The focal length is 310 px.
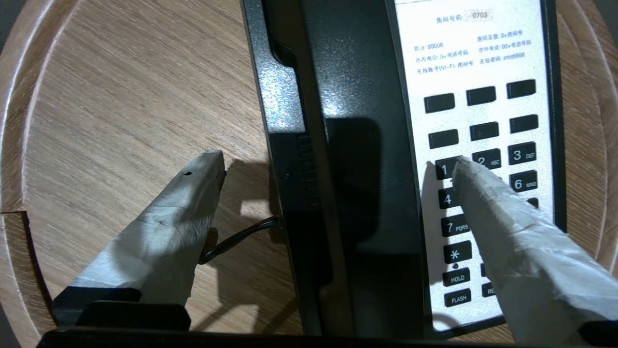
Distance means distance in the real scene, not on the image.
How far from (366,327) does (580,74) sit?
0.741 ft

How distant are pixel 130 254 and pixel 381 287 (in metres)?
0.099

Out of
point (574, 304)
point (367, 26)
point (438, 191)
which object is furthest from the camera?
point (438, 191)

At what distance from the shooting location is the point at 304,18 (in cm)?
12.3

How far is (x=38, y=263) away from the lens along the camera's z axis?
176mm

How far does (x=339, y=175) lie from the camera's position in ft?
0.423

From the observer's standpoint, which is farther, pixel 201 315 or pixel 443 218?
pixel 201 315

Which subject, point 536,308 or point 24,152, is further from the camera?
point 24,152

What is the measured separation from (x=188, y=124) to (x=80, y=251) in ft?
0.315

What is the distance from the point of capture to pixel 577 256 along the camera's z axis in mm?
86

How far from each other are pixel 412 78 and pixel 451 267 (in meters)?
0.095

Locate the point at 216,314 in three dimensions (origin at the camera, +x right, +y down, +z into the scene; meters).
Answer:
(-0.057, 0.081, 0.189)

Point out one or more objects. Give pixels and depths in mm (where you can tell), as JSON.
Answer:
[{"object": "phone handset", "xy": [297, 148], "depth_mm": 140}, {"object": "round worktop", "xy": [121, 97], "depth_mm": 182}, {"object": "keys", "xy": [477, 157]}, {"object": "faceplate", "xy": [470, 45], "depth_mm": 146}]

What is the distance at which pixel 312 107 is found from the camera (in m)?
0.131

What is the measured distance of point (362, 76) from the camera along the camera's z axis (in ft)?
0.421

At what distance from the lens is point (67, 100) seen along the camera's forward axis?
179 millimetres

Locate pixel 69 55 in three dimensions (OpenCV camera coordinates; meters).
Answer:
(-0.139, -0.073, 0.178)

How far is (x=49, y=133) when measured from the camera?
0.581 ft
